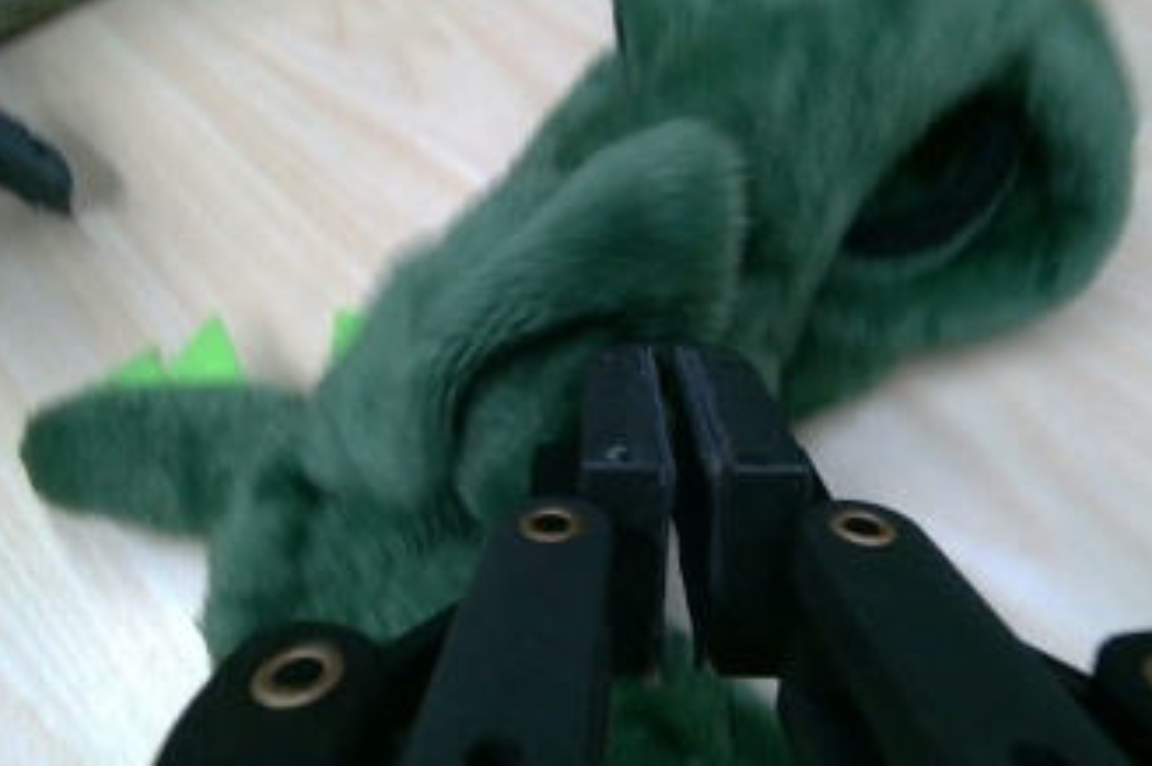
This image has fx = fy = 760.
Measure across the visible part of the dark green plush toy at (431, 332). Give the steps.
Real span: about 21.9 cm
Endpoints: (75, 510), (1091, 5)
Span in pixels = sqrt((1091 - 75)^2 + (510 - 5)^2) = 1135 px
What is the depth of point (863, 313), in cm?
15.5
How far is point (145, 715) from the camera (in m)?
0.144
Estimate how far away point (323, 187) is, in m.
0.213
